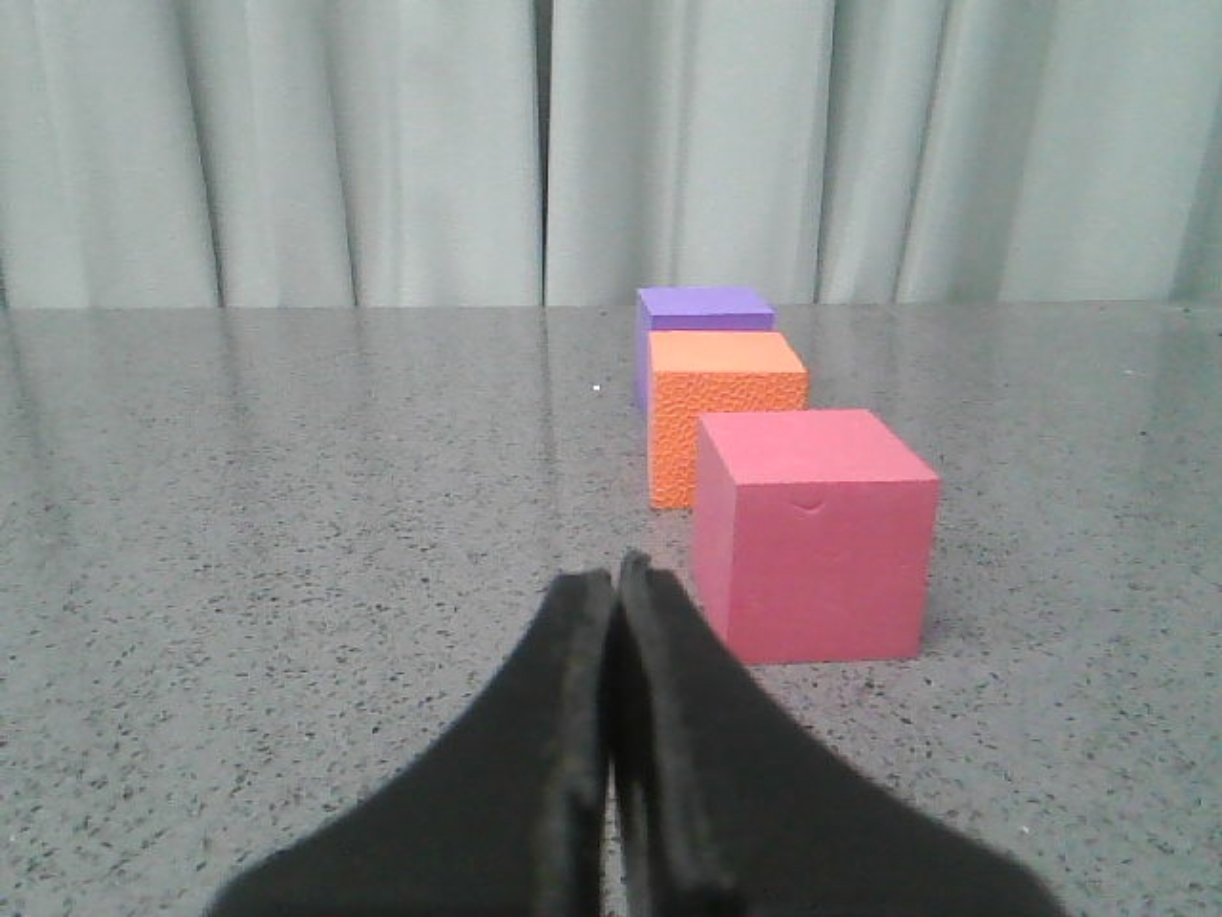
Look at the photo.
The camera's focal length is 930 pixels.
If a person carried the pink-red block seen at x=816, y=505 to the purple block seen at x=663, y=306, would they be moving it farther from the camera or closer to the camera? Farther
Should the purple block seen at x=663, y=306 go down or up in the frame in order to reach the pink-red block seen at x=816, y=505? Down
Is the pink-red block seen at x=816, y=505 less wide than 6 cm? No
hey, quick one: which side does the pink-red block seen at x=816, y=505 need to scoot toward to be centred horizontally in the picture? Left
